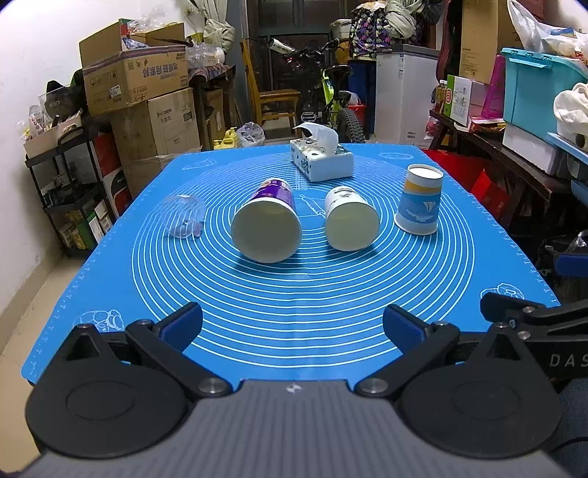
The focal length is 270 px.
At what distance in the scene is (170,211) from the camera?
44.0cm

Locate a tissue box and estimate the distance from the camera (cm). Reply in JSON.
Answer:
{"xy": [322, 161], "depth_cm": 48.0}

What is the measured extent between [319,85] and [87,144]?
129.5 centimetres

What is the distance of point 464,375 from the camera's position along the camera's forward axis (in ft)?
0.179

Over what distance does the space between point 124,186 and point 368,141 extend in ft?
6.028

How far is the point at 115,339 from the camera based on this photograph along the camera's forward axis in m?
0.082

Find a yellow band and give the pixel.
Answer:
[421,185]

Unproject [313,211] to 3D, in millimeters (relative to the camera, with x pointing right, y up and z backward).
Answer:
(28, 44, -418)

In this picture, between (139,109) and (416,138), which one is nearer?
(139,109)

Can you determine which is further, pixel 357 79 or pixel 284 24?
pixel 284 24

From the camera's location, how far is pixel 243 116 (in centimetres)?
216.9

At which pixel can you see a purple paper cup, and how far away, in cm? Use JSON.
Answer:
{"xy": [266, 226], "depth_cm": 30.1}

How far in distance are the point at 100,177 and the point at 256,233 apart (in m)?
1.106

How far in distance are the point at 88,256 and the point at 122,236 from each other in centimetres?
95.1

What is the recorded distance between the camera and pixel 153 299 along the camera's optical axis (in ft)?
0.923

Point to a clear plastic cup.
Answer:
(184, 217)

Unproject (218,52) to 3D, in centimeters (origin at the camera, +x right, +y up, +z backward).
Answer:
(-51.0, 126.4, -147.9)

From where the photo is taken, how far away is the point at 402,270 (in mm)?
305

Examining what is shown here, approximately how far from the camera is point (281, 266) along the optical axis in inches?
12.69

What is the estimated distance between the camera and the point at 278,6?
7.295 feet

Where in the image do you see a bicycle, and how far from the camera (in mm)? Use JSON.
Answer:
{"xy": [331, 99], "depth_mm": 1192}

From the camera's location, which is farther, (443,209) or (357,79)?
(357,79)

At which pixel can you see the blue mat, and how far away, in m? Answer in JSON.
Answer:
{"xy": [294, 294], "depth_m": 0.285}
